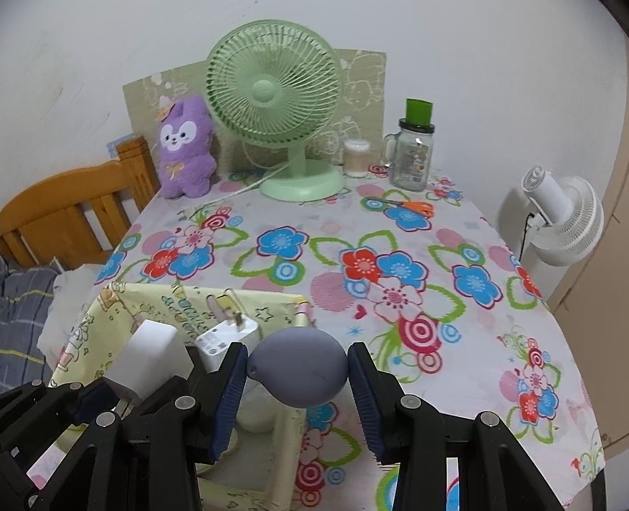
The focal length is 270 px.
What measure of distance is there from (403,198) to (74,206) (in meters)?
0.883

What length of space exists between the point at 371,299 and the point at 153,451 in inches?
11.49

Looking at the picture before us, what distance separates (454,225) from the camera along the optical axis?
44.3 centimetres

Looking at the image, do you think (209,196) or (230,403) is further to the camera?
(209,196)

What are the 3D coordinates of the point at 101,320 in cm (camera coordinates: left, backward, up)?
(19.7, -19.2, -5.6)

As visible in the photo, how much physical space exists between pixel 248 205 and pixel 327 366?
0.430 meters

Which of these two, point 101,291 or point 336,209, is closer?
point 101,291

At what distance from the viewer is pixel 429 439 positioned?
5.8 cm

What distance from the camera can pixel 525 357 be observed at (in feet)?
0.793

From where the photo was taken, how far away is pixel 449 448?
0.061m

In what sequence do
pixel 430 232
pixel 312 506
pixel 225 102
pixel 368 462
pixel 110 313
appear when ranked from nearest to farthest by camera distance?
pixel 312 506
pixel 368 462
pixel 110 313
pixel 225 102
pixel 430 232

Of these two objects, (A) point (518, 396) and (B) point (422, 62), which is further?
(B) point (422, 62)

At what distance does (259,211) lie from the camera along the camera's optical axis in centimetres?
48.0

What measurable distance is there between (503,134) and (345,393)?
0.772m

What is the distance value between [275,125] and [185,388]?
0.372 metres

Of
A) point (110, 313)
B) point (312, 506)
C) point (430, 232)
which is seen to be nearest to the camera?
point (312, 506)

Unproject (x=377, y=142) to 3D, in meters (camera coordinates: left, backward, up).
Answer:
(-0.153, -0.609, 0.272)

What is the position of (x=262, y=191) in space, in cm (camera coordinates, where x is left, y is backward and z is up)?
(10.3, -53.4, 12.9)

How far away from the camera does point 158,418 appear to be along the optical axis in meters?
0.061

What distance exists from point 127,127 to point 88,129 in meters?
0.133

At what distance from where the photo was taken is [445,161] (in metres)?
0.640

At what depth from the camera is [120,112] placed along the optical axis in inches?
18.80

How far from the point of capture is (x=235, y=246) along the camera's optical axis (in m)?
0.403
